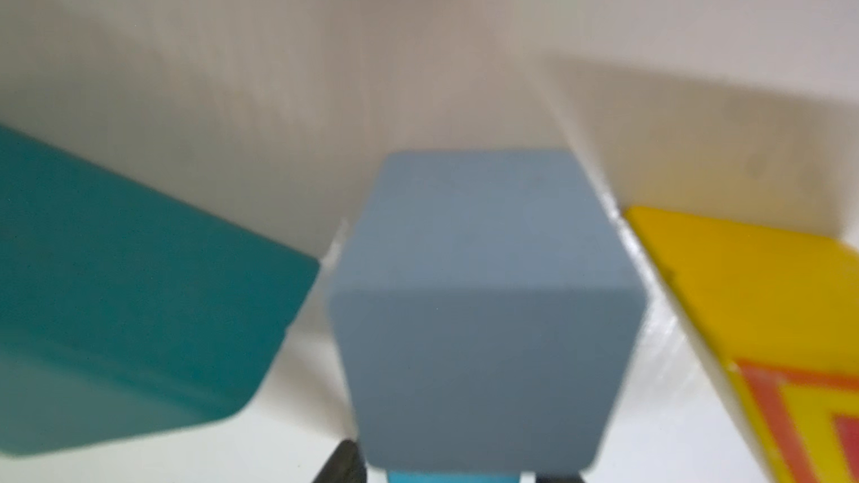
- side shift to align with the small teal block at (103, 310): Left: 1.7 in.
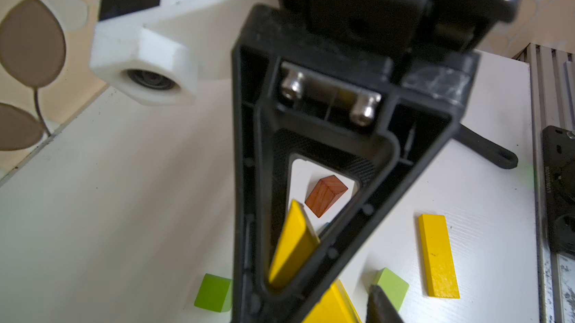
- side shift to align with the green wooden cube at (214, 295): Left: 4.3 in.
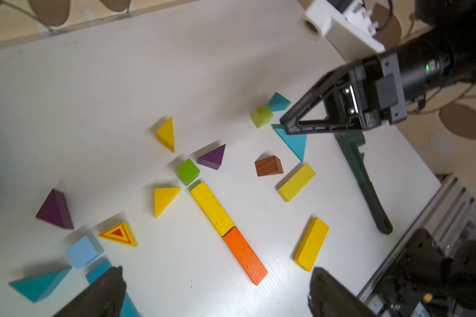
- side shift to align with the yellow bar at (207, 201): Left: 0.7 in.
